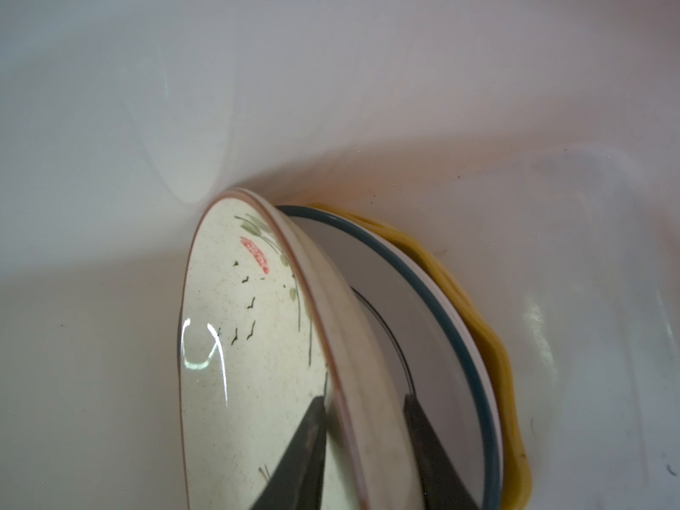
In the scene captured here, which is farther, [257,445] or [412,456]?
[257,445]

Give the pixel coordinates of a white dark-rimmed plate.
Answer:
(395,300)

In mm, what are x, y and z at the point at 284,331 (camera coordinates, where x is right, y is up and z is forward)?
(-24, -32, 132)

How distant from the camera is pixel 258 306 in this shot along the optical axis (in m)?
0.14

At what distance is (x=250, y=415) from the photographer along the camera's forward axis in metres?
0.15

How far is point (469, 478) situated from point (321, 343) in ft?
0.31

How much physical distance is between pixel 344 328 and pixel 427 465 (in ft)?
0.11

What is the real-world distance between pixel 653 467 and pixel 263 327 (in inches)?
7.82

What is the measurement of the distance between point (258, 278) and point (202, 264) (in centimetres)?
4.8

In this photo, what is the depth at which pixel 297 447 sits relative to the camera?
0.240 feet

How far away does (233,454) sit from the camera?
0.15m

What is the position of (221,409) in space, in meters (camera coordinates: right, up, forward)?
(-0.063, -0.078, 0.162)

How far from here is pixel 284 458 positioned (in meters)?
0.07

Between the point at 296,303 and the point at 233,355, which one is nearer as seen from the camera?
the point at 296,303

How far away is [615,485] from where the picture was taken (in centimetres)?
13.6

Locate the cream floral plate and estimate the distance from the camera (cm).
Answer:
(235,352), 15.7 cm

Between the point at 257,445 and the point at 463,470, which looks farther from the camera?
the point at 257,445

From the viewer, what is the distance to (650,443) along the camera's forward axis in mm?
128

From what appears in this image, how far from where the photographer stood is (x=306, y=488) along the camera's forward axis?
6.5 centimetres
